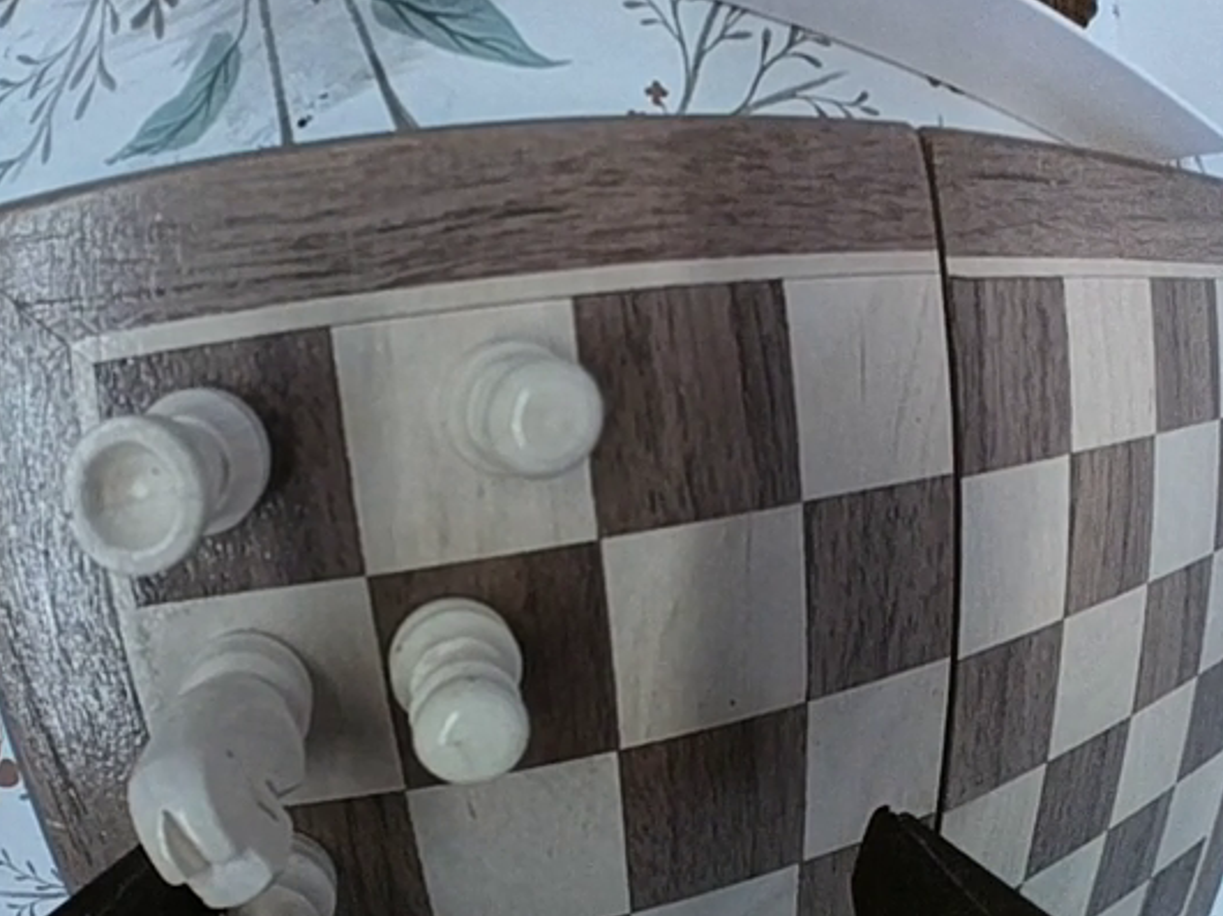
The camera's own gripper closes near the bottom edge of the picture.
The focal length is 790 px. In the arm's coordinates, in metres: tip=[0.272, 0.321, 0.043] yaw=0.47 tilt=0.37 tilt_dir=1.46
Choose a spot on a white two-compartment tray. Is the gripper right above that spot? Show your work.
White two-compartment tray: at (1152, 81)
Spot straight below the gripper: (517, 836)
Gap right in the image ≈ 0.115 m
Gap up in the image ≈ 0.118 m
Image right, in the arm's axes = (cos(yaw), sin(yaw)) = (cos(0.47), sin(0.47)) = (0.892, 0.453)
Image up, in the arm's axes = (-sin(yaw), cos(yaw)) = (-0.453, 0.892)
Move = gap right × image right + gap up × image up = 0.115 × (0.892, 0.453) + 0.118 × (-0.453, 0.892) = (0.049, 0.157) m
Target = tip + move = (0.272, 0.321) + (0.049, 0.157) = (0.321, 0.478) m
Distance to move = √(0.049² + 0.157²) = 0.164 m
Lined up (within 0.02 m)? 0.164 ≥ 0.02, so no
